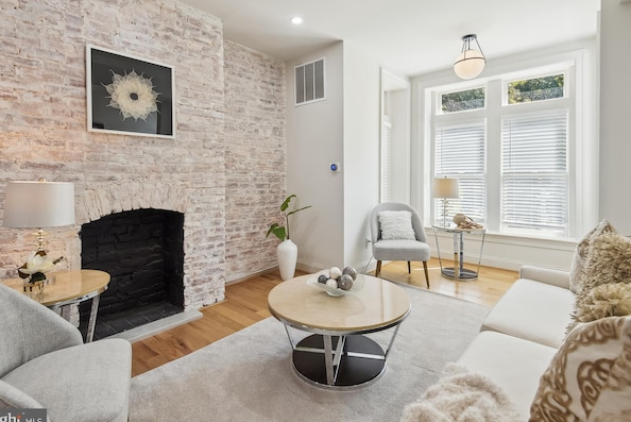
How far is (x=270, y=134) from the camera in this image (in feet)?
14.5

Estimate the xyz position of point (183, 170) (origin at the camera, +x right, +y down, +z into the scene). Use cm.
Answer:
(-127, -39, 306)

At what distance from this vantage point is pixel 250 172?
165 inches

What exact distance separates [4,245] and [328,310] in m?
2.25

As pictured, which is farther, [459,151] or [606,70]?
[459,151]

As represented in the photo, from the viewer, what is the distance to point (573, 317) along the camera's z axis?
109 cm

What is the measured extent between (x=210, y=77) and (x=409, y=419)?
3303 millimetres

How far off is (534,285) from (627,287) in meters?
1.68

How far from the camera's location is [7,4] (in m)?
2.11

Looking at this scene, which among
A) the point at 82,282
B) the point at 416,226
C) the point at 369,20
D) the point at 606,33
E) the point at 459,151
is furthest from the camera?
the point at 459,151

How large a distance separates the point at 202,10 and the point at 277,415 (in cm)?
351

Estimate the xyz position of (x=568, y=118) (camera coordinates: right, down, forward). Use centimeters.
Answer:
(326, -119, 412)

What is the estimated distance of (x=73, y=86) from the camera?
2.42m

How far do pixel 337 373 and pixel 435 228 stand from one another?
118 inches

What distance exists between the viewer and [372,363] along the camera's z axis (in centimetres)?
217

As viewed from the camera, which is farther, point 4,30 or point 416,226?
point 416,226

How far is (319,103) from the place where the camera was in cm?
418

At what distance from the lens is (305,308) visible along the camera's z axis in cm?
200

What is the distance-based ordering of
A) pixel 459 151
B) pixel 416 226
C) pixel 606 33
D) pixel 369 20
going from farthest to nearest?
1. pixel 459 151
2. pixel 416 226
3. pixel 369 20
4. pixel 606 33

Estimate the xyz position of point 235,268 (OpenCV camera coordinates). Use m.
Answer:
(-1.03, 0.73, 4.09)

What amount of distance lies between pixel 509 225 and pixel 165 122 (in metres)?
4.67

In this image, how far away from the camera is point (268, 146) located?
4.40 m

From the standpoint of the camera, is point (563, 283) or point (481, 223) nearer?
point (563, 283)
